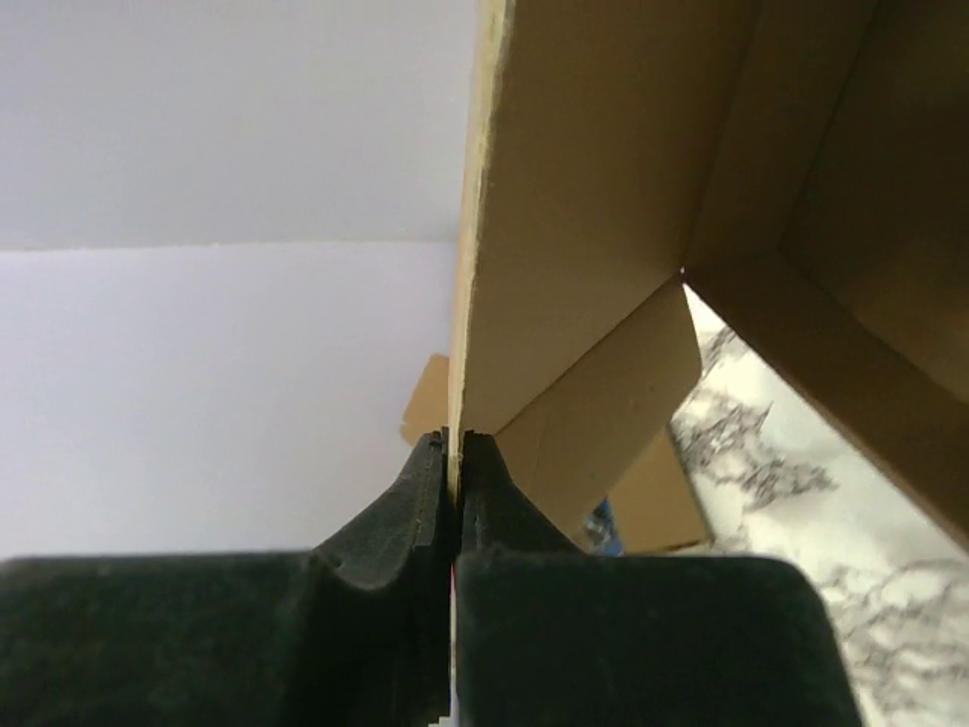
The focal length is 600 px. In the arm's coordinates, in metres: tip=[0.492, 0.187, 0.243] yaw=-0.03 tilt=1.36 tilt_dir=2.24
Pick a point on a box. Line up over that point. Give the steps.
Box: at (765, 155)
Where the gripper would land: (895, 416)
Error right in the picture ~ -0.030 m
Error up in the picture ~ 0.093 m
Picture right, in the arm's axes = (cos(yaw), sin(yaw)) = (cos(-0.03), sin(-0.03)) = (1.000, -0.030)
Picture up, in the arm's axes = (-sin(yaw), cos(yaw)) = (0.030, 1.000)
Move = error right * picture right + error up * picture up = -0.030 * (1.000, -0.030) + 0.093 * (0.030, 1.000) = (-0.027, 0.094) m
Goal = tip + move = (0.492, 0.187) + (-0.027, 0.094) = (0.465, 0.281) m
Length of the move = sqrt((-0.027)**2 + 0.094**2) = 0.098 m
Lined up already (within 0.02 m)? 0.098 >= 0.02, so no
